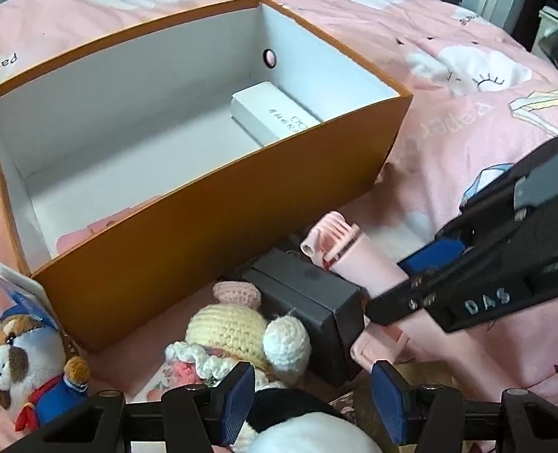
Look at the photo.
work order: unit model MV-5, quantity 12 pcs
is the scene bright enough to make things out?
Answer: yes, it's lit well enough to see the main objects clearly.
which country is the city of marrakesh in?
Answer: marrakesh is in morocco.
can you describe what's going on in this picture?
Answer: a big open box with a white inside and brownish orange sides sits on pink patterned fabric, with a small white box in it. soft toys, a dark box and a pink item lie in front of it. black gripper parts reach in from the right and the bottom edge.
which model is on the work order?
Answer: model MV-5
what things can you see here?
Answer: there's a large open box, a small white box, a dark box, some plush toys, a pink item, pink patterned fabric and black gripper parts.
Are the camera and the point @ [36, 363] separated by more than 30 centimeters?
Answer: no
